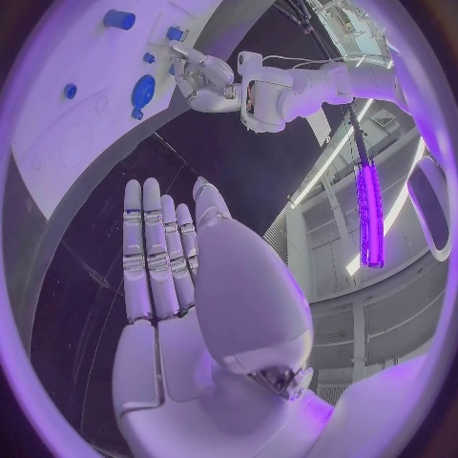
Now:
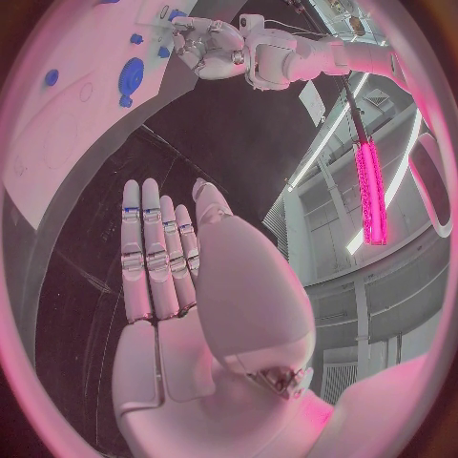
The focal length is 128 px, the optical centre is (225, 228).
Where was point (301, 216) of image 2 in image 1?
[303, 233]
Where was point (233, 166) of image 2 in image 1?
[237, 180]
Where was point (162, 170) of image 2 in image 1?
[169, 176]
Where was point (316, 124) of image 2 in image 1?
[321, 144]
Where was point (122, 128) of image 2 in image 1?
[133, 137]
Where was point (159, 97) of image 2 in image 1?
[169, 110]
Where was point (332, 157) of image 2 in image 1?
[336, 177]
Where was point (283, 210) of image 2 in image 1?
[285, 226]
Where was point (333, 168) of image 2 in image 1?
[337, 187]
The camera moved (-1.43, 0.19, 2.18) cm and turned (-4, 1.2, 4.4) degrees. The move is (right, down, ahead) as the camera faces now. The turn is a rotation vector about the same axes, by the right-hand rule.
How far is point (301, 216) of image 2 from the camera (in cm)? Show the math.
Same point in image 1: (303, 233)
Lens distortion: too large to triangulate
Estimated depth ~ 238.7 cm
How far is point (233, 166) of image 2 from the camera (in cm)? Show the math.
Same point in image 1: (237, 180)
Lens distortion: too large to triangulate
Estimated depth ~ 96.1 cm
